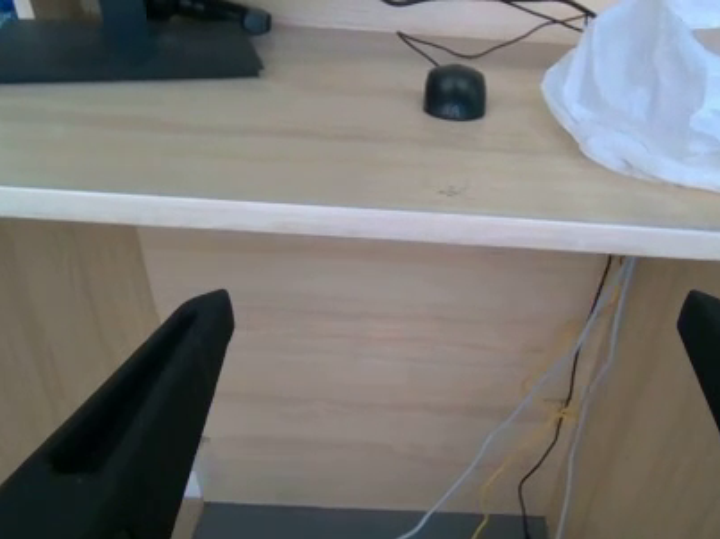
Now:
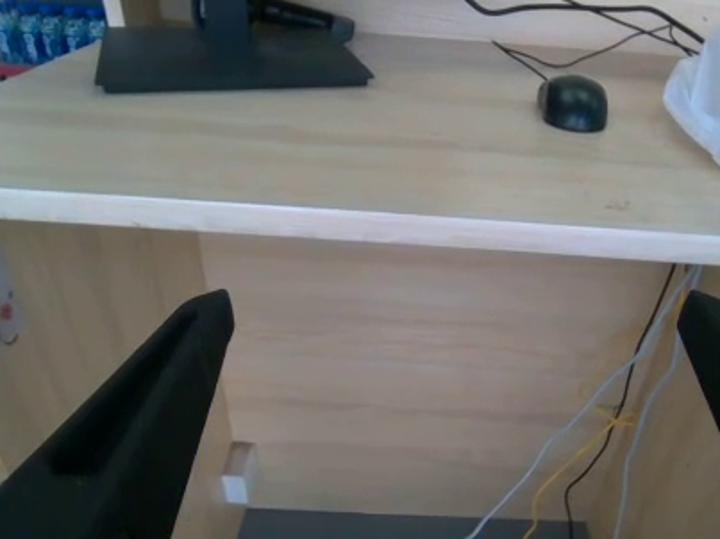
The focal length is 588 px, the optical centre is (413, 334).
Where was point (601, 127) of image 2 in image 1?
[479, 115]
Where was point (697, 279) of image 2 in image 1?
[631, 270]
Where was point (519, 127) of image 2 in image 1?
[403, 116]
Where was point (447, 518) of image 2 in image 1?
[398, 512]
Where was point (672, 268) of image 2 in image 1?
[608, 260]
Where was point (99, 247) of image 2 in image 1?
[5, 239]
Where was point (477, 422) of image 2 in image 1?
[426, 415]
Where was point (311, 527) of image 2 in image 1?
[267, 520]
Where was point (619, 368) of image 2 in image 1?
[562, 361]
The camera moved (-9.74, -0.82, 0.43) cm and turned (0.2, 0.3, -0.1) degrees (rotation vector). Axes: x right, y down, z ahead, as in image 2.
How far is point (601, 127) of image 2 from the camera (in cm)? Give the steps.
Same point in image 1: (479, 115)
Lens distortion: small
Without the rotation = (479, 115) rotated by (-0.2, -0.3, 0.1) degrees = (476, 118)
Shift in x = 476 − 601 = -125 px
Pixels from centre = 476 − 413 = 63 px
Depth = (focal length × move right − pixels from centre × move ahead) ÷ shift = (588 × (-9.74) − 63 × 0.43) ÷ (-125) = (-5727.12 − 27.09) ÷ (-125) = -5754.21 ÷ (-125) = 46.0 cm
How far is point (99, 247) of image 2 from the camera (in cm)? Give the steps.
Same point in image 1: (5, 239)
Lens distortion: small
Without the rotation = (5, 239) rotated by (-0.2, -0.3, 0.1) degrees = (1, 240)
Shift in x = 1 − 99 = -98 px
Pixels from centre = 1 − 413 = -412 px
Depth = (focal length × move right − pixels from centre × move ahead) ÷ shift = (588 × (-9.74) − (-412) × 0.43) ÷ (-98) = (-5727.12 − (-177.16)) ÷ (-98) = -5549.96 ÷ (-98) = 56.6 cm
